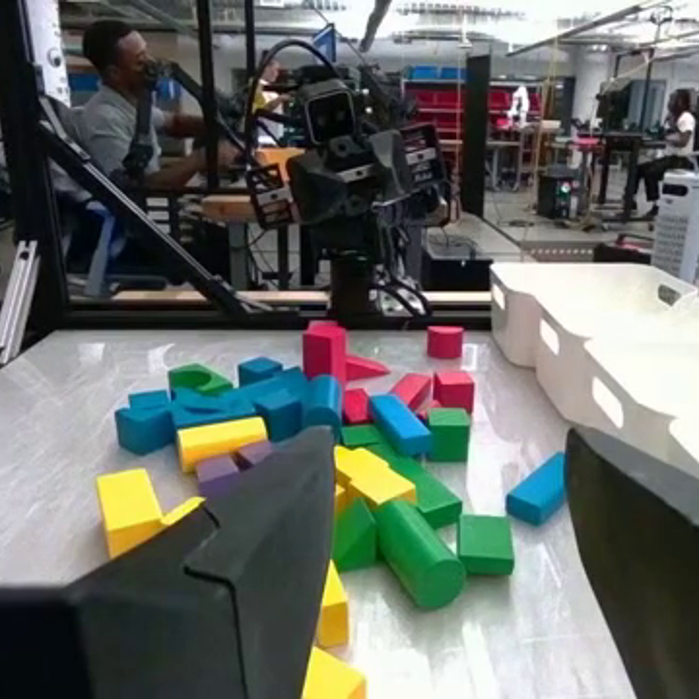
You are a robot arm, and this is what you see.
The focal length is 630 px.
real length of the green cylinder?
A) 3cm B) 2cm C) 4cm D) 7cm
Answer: D)
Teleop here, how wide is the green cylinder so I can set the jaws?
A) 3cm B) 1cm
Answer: A)
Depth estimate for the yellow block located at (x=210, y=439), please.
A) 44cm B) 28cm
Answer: A)
